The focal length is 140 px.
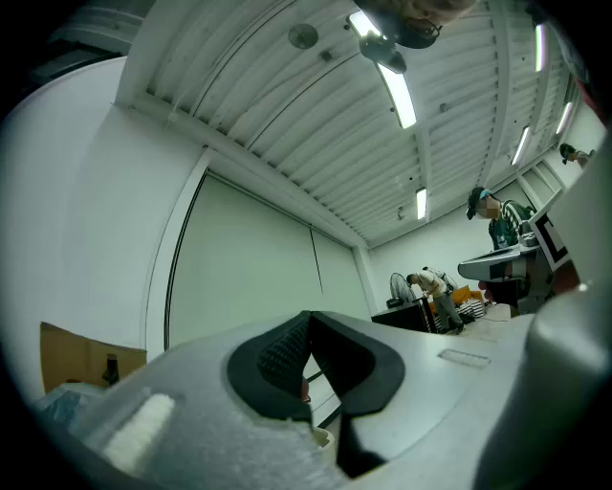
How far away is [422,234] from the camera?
346.4 cm

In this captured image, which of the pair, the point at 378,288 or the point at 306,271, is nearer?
the point at 306,271

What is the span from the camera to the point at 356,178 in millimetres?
2118

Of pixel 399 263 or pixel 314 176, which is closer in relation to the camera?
pixel 314 176

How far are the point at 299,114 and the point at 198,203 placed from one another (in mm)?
1361

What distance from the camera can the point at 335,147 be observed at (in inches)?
64.80

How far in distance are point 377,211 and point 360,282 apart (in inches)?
66.12

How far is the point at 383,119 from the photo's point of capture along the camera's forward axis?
4.274ft

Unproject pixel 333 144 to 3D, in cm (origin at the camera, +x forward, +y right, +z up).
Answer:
(157.1, 31.3, 118.5)

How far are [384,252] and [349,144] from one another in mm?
3337

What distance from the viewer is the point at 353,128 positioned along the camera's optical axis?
1.401m

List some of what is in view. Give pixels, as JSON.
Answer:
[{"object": "trash bin", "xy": [322, 435]}]

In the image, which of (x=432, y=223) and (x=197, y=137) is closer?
(x=197, y=137)

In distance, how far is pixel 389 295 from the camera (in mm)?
3444

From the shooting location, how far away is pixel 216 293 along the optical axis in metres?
0.961

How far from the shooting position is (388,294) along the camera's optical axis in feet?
11.391

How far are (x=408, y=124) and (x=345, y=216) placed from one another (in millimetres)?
2081

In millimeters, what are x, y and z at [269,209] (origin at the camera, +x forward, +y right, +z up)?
(1869, -515, 430)
